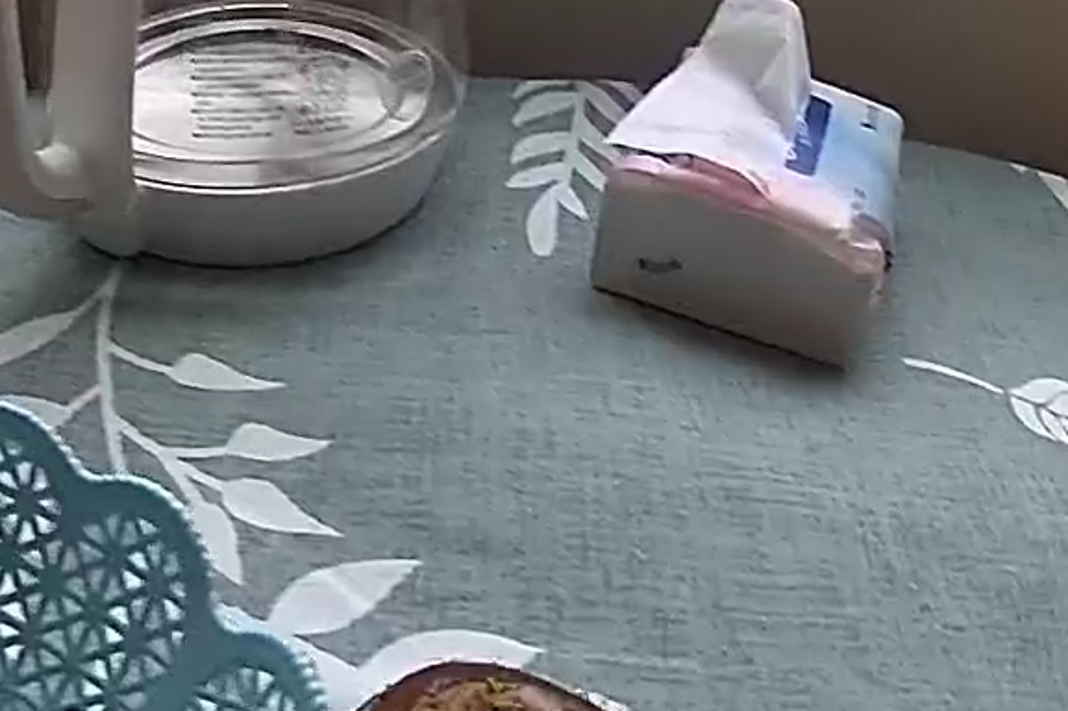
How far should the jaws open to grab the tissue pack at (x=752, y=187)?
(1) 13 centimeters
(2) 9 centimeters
(2) 9 centimeters
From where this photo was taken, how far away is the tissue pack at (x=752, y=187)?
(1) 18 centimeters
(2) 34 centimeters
(2) 34 centimeters
